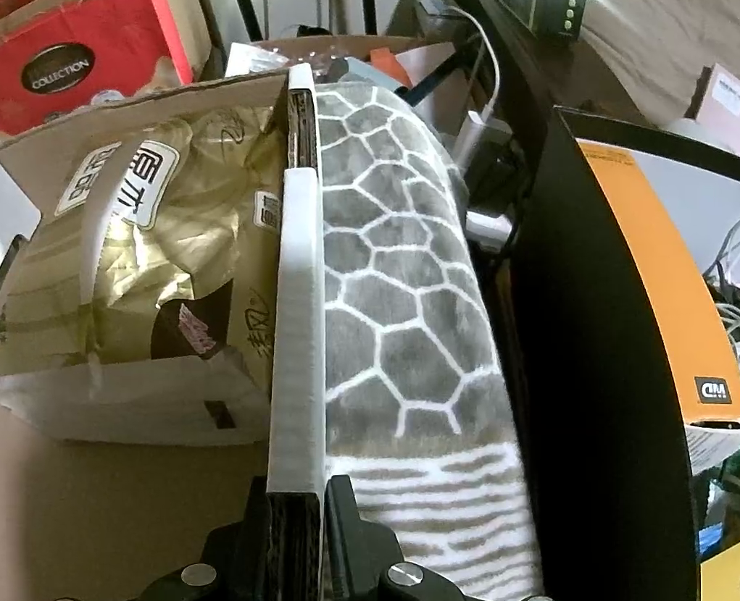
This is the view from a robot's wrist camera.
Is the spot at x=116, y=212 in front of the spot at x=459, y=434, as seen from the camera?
yes
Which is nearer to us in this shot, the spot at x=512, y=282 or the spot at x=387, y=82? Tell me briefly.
the spot at x=512, y=282
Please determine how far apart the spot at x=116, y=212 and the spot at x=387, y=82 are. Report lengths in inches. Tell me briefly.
Best guess: 21 in.
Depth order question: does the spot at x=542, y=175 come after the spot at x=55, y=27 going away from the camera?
no
